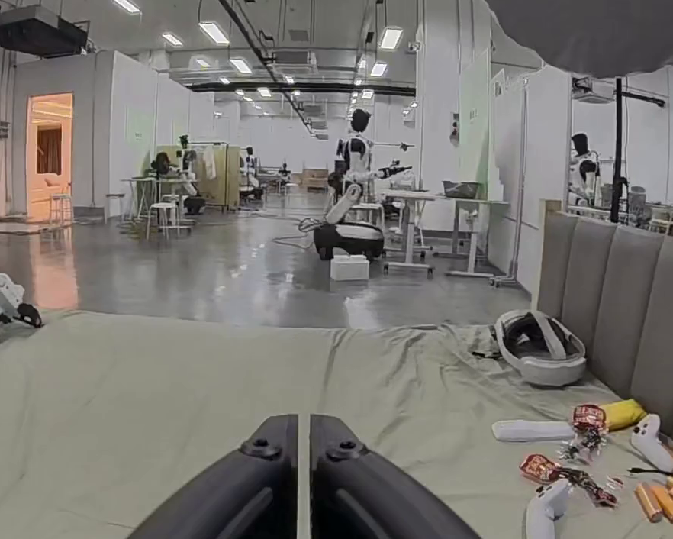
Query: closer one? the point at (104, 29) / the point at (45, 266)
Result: Comparing how far the point at (104, 29) and the point at (45, 266) are from the camera, the nearer is the point at (45, 266).
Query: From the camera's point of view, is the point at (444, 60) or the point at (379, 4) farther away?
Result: Of the point at (379, 4) and the point at (444, 60), the camera is farther from the point at (379, 4).
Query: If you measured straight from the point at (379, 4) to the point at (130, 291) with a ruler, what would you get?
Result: Going straight from the point at (379, 4) to the point at (130, 291) covers 6.30 m.
